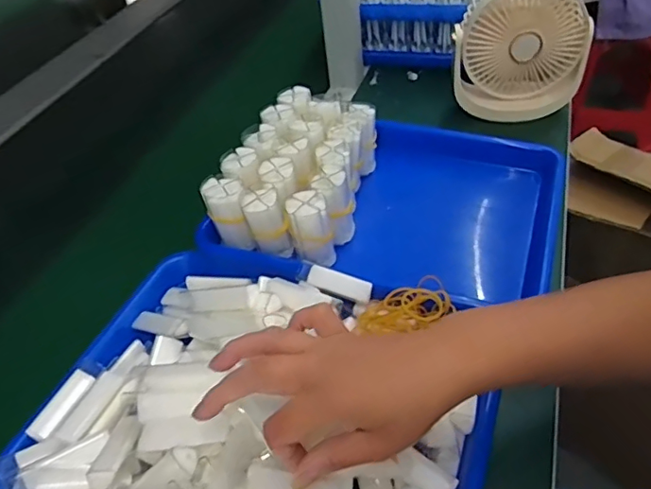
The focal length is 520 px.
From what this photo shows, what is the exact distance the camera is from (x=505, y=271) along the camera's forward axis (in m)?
0.624

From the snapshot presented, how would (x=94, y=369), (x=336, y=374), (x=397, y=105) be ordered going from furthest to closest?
1. (x=397, y=105)
2. (x=94, y=369)
3. (x=336, y=374)

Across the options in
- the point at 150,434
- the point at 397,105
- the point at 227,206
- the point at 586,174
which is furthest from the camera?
the point at 586,174

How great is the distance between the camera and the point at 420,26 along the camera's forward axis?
775mm

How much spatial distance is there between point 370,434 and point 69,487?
7.83 inches

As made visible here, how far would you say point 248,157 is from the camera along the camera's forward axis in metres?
0.512

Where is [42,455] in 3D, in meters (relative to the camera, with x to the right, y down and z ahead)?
(-0.198, 0.150, 0.394)

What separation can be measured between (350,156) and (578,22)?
328 mm

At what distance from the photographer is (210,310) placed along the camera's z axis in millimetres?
434

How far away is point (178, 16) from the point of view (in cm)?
187.8

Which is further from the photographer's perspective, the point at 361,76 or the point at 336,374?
the point at 361,76

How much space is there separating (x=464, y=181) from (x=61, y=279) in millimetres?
514

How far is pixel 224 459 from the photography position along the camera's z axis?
33.8 centimetres

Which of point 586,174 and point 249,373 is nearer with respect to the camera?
point 249,373

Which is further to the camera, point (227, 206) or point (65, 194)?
point (65, 194)

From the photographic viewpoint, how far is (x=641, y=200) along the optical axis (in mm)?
806

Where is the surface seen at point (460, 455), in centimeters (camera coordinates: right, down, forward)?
(9.7, 14.9, 35.9)

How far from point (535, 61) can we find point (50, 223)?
2.098 feet

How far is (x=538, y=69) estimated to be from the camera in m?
0.619

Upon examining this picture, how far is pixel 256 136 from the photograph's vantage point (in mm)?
540

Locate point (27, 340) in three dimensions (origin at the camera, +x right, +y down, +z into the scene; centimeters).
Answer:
(-34.2, 11.3, 65.3)

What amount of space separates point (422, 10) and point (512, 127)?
202mm

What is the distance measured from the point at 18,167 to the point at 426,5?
571 millimetres
